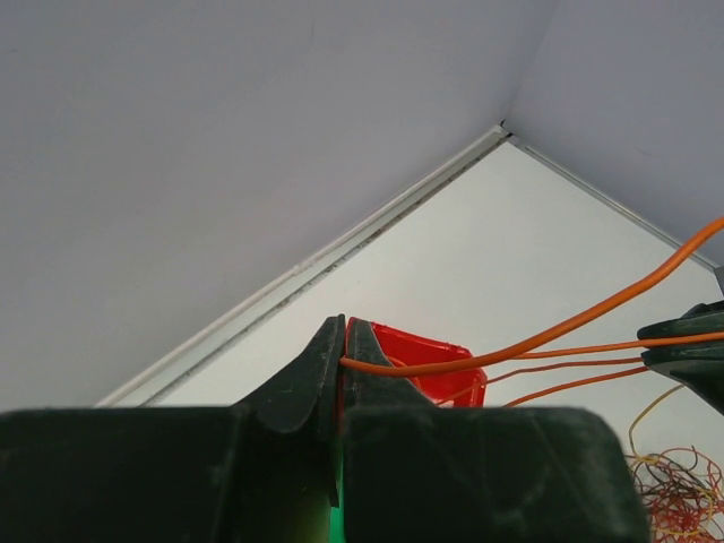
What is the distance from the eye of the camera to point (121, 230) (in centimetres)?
36.4

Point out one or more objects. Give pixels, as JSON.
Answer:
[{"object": "thin orange cable", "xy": [532, 338]}]

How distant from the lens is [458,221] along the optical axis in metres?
0.72

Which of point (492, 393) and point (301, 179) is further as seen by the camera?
point (492, 393)

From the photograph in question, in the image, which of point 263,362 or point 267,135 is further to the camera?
point 263,362

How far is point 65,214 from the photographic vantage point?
317 mm

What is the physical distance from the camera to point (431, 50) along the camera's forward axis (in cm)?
53.5

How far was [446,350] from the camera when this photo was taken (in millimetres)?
523

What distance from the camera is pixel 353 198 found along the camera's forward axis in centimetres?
63.5

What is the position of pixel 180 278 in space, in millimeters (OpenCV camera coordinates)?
(-194, 1, 463)

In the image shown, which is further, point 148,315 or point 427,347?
point 427,347

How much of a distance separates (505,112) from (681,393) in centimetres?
57.7

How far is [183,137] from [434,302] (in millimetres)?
395

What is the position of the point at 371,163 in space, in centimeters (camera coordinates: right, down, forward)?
(0.9, -15.7, 60.8)

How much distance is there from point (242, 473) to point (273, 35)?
38.2 cm

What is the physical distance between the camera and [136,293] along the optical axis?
42.7cm

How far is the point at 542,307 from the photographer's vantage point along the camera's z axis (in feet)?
2.11

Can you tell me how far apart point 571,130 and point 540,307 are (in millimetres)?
386
